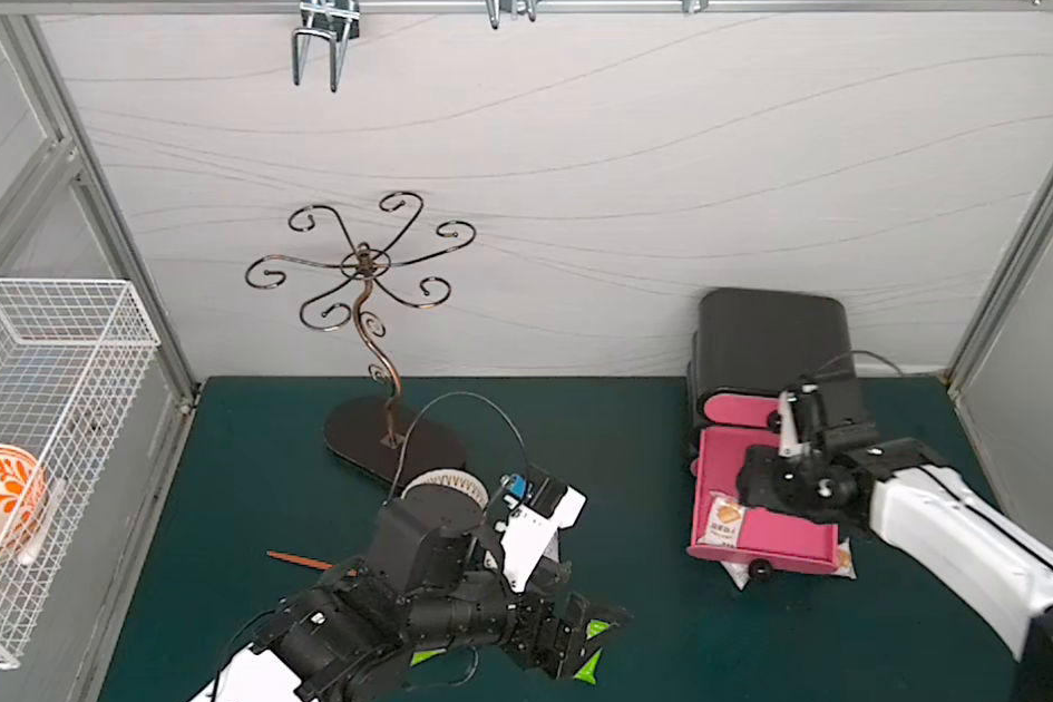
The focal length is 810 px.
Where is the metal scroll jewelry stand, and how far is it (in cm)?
(388, 435), 114.0 cm
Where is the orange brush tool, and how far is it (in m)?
(334, 568), 0.577 m
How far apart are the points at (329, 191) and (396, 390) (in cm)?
26.5
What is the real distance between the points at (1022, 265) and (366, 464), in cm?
92.9
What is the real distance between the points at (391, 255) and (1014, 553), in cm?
68.4
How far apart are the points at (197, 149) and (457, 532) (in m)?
0.71
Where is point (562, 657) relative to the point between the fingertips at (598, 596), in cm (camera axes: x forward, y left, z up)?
-9.1, 3.4, -3.0
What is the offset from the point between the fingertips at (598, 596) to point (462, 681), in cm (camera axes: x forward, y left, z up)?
-5.9, 11.2, -5.7
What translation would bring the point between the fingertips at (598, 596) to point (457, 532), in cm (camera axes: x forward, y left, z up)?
-16.0, 10.6, 7.1
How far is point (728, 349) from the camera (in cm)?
106.9
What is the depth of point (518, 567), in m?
0.63
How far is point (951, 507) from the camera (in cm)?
60.2
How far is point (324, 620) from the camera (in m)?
0.53
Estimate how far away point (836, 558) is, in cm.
99.4
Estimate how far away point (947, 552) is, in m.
0.59
